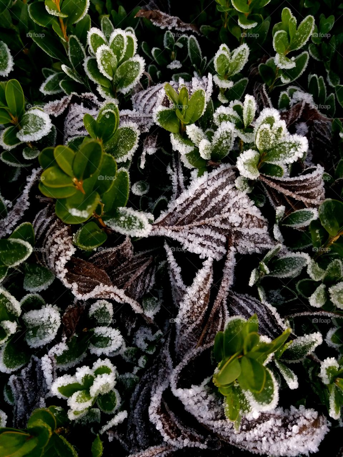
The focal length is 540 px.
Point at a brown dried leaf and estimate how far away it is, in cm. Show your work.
Location: (215, 218)
Opposite edges: (163, 213), (266, 225)
Span in the image = √((266 - 163)² + (225 - 213)²) = 104 px
Physical span ≈ 4.8 cm
Distance from the camera = focal length × physical span / span in the image = 540 × 4.8 / 104 = 24.9 cm
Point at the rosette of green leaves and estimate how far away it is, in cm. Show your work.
Location: (245, 367)
Opposite edges: (238, 424), (244, 319)
Span in the image = √((244 - 238)² + (424 - 319)²) = 105 px
Physical span ≈ 3.9 cm
Distance from the camera = focal length × physical span / span in the image = 540 × 3.9 / 105 = 20.1 cm
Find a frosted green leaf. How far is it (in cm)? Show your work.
Location: (129, 222)
Opposite edges: (106, 218), (151, 227)
Span in the image = √((151 - 106)² + (227 - 218)²) = 46 px
Physical span ≈ 1.9 cm
Distance from the camera = focal length × physical span / span in the image = 540 × 1.9 / 46 = 22.3 cm
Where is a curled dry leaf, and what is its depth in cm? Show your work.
Location: (296, 189)
Opposite edges: (266, 192), (323, 187)
Span in the image = √((323 - 266)² + (192 - 187)²) = 57 px
Physical span ≈ 2.7 cm
Distance from the camera = focal length × physical span / span in the image = 540 × 2.7 / 57 = 25.6 cm
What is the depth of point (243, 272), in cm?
25.7
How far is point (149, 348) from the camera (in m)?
0.251
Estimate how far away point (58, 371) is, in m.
0.241
